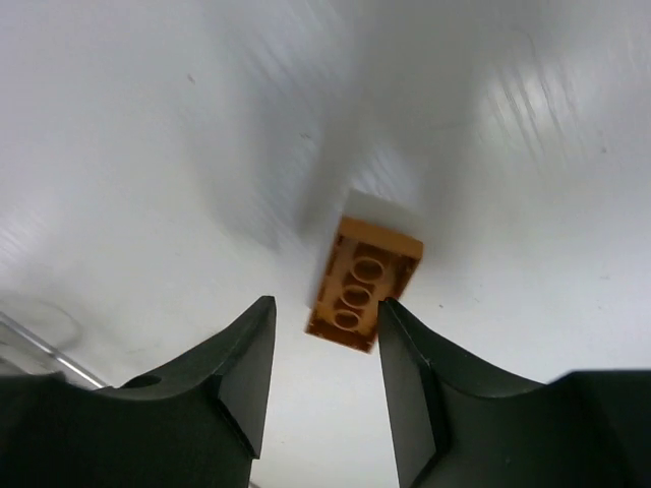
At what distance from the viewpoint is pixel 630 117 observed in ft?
0.350

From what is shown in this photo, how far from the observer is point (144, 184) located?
16.0cm

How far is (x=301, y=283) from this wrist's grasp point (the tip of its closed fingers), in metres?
0.032

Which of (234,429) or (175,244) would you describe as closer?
(234,429)

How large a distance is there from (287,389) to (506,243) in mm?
162

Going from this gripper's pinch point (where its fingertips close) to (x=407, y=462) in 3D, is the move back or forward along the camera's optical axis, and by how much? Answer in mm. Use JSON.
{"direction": "back", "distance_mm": 50}

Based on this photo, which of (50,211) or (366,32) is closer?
(366,32)

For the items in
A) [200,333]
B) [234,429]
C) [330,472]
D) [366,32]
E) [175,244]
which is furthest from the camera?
[330,472]

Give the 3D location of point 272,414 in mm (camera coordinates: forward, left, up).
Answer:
(270, 41, -112)

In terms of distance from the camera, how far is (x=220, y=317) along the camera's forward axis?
0.688ft

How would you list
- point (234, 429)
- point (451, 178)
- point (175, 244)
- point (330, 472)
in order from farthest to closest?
point (330, 472) > point (175, 244) > point (451, 178) > point (234, 429)

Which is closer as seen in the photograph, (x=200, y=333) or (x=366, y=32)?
(x=366, y=32)

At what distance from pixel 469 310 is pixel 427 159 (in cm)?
7.2

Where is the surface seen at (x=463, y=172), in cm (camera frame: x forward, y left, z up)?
(12.7, -4.2, 2.4)

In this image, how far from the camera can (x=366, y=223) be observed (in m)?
0.149

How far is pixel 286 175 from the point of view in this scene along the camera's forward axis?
0.468 ft

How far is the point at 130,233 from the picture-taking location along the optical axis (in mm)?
182

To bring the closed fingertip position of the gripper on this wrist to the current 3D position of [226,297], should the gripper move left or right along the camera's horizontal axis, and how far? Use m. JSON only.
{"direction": "left", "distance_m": 0.050}

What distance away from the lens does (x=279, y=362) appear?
0.225 metres

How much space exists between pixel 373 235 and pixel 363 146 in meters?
0.033

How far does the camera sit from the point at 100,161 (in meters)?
0.158

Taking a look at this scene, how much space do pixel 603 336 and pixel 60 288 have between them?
0.273 m

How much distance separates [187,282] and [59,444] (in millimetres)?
166

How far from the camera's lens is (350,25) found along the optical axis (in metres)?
0.107

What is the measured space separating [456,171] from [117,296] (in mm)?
189

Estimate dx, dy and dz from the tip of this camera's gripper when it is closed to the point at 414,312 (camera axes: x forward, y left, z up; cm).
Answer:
(2.5, -3.8, -0.6)

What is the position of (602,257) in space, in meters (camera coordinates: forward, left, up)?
(0.136, -0.093, -0.003)
